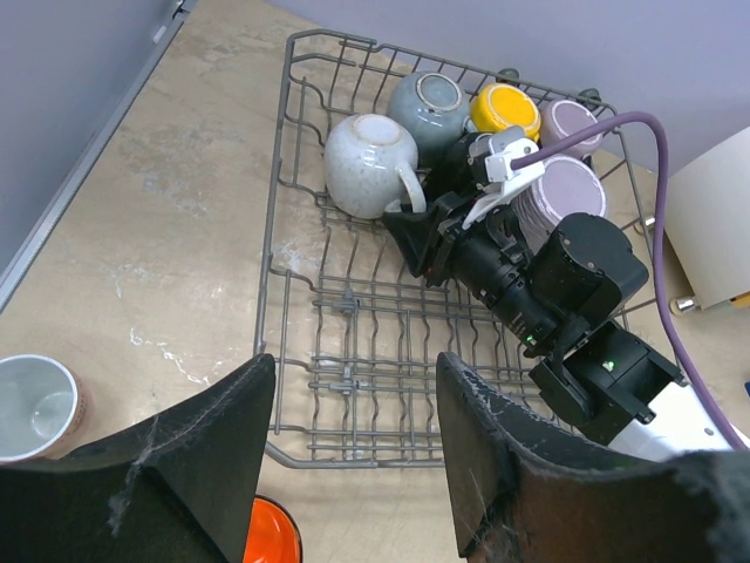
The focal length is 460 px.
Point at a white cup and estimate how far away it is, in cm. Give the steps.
Location: (370, 151)
Edge pixels: (364, 113), (379, 216)
Size in the image = √((379 - 364)² + (216 - 113)²) = 104 px
True size ≈ 10.4 cm
Distance = focal length × true size / size in the image = 460 × 10.4 / 104 = 46.0 cm
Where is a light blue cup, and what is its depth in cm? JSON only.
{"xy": [428, 102], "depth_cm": 49.4}
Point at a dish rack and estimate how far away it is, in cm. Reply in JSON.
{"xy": [355, 331], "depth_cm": 47.4}
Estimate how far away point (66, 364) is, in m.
0.39
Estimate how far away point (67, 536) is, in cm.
5.3
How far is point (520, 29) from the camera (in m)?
0.57
